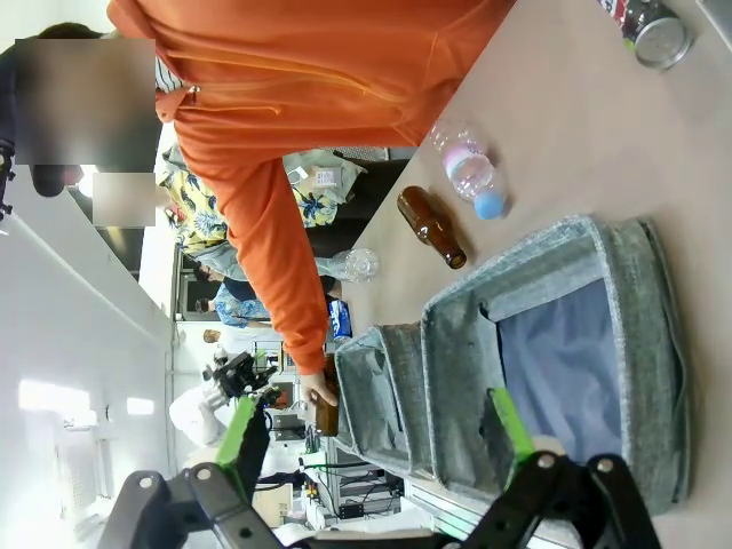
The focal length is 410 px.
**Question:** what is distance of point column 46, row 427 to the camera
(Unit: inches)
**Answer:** 78.6 inches

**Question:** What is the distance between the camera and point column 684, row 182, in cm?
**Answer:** 22.5 centimetres

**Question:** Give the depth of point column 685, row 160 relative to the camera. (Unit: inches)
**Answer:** 8.7 inches

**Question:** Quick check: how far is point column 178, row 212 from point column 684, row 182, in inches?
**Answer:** 54.1 inches

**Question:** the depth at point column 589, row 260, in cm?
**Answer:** 31.4 centimetres

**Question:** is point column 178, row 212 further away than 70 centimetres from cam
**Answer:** Yes

